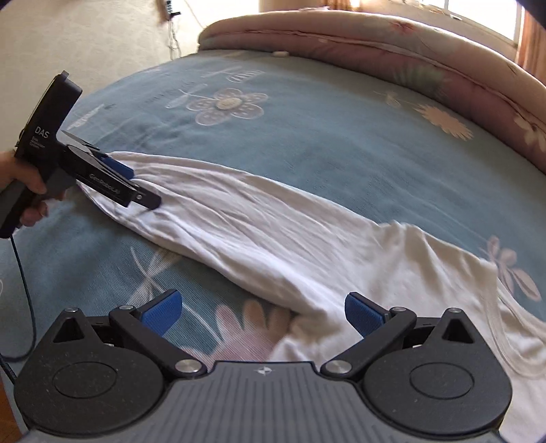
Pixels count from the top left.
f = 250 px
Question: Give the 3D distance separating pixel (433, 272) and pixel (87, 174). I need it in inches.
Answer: Just about 13.5 inches.

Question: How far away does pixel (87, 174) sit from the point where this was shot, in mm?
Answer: Maybe 185 millimetres.

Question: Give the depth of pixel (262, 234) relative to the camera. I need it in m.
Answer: Roughly 0.251 metres from the viewpoint.

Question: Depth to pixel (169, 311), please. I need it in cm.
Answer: Estimated at 12.0 centimetres.

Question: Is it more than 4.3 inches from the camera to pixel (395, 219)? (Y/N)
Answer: Y

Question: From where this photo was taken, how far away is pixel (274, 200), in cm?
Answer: It's roughly 27.7 centimetres from the lens.

